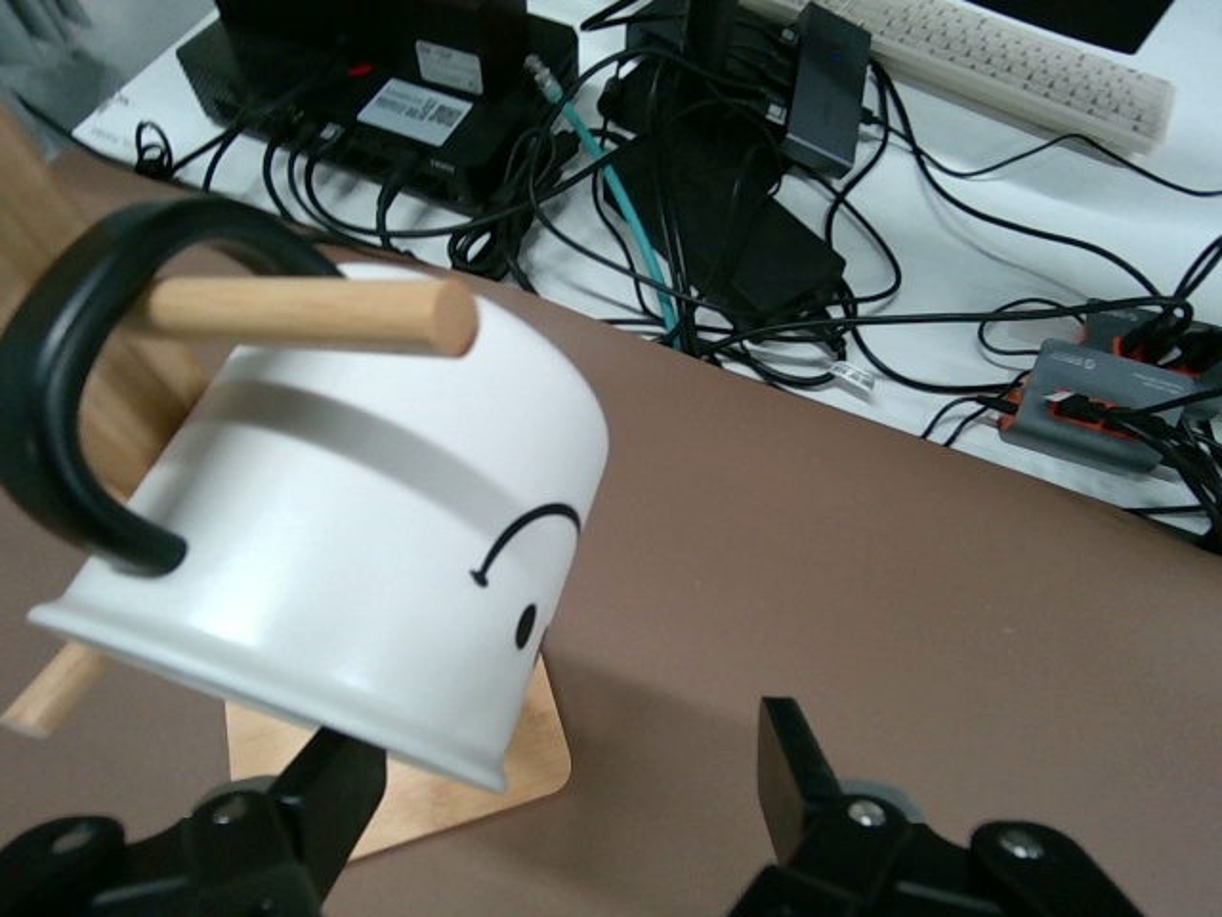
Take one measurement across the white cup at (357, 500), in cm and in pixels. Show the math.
Actual size ~ 7.9 cm
Edge pixels: (175, 437), (566, 573)
Size in the image = sqrt((566 - 175)**2 + (573 - 437)**2) = 414 px
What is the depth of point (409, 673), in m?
0.123
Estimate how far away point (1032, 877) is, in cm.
9.3
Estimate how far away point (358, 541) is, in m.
0.123
